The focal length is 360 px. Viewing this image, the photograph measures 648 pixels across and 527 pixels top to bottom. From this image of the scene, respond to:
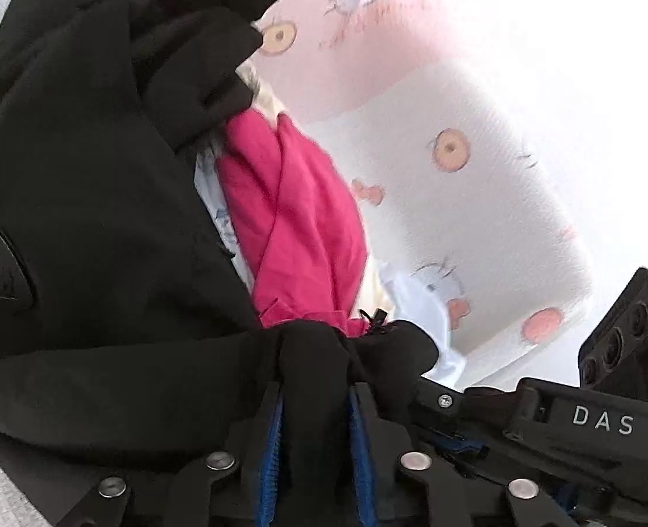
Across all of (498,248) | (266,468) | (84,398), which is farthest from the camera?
(498,248)

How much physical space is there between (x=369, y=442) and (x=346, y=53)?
0.54 metres

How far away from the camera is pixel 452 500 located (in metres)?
0.06

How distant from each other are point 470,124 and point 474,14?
0.20 meters

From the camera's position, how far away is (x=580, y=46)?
33.7cm

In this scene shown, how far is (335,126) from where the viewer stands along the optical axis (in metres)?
0.51

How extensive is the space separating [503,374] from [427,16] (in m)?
0.55

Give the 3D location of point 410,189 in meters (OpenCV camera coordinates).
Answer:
(0.119, -0.104, 0.482)

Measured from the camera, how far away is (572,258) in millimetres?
379

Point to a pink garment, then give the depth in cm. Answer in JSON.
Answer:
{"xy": [294, 214], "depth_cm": 32.3}

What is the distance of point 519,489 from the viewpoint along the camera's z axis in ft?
0.20

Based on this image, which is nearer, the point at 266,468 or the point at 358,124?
the point at 266,468

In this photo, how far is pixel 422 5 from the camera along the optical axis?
435 mm

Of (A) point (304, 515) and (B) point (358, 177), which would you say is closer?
(A) point (304, 515)

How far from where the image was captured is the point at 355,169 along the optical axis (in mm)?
502

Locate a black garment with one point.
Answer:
(89, 226)

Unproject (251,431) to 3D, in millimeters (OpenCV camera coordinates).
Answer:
(-19, 43, 85)

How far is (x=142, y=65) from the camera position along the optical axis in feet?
0.71

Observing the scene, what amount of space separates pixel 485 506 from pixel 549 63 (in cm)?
54.4
